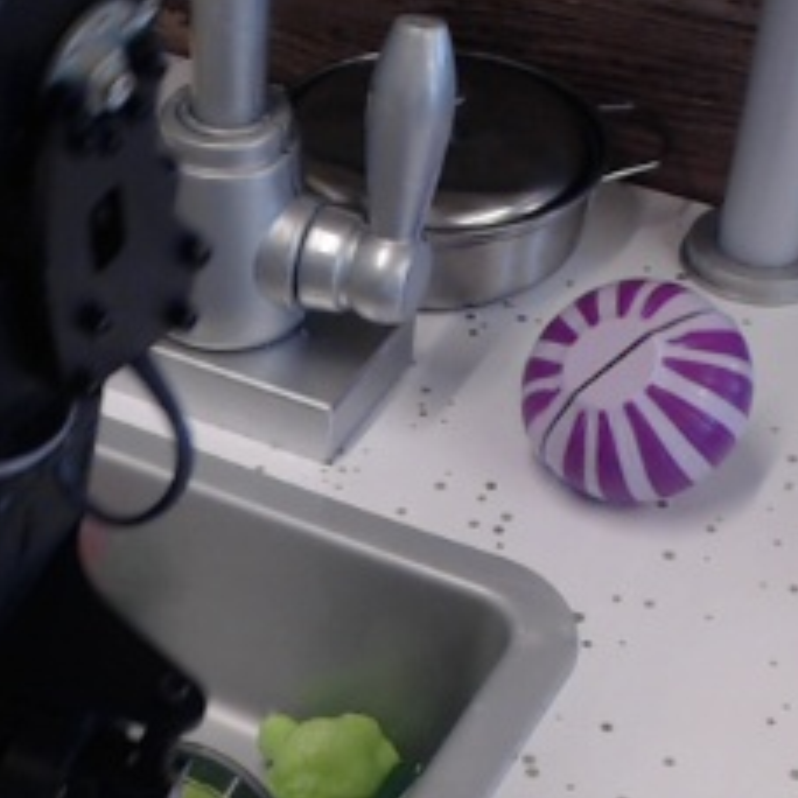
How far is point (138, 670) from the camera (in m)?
0.356
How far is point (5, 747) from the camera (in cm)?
36.4
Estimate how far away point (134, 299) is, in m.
0.311
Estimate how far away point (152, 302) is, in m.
0.316
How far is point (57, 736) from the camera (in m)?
0.362
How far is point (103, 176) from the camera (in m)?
0.283
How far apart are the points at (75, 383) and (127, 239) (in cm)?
2.3
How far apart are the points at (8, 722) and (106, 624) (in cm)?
2.5
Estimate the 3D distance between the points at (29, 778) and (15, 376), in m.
0.078
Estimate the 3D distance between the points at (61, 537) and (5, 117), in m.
0.123
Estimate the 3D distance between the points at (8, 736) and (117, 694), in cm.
2.5
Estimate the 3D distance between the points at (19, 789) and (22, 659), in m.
0.023
